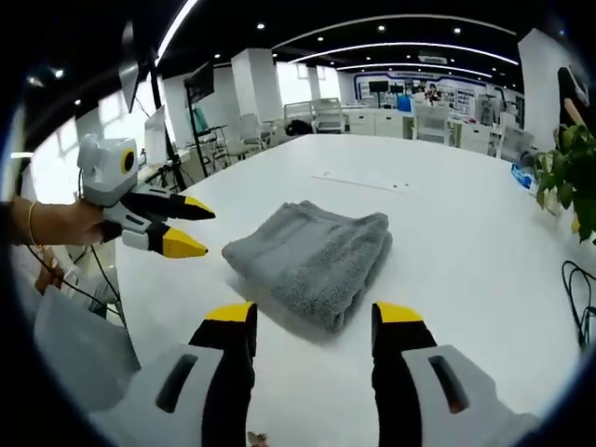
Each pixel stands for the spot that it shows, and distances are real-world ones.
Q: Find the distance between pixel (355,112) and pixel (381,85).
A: 128.6 inches
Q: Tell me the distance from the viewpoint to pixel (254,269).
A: 9.0 inches
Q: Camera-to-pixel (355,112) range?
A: 98.9 inches
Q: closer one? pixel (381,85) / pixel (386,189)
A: pixel (386,189)
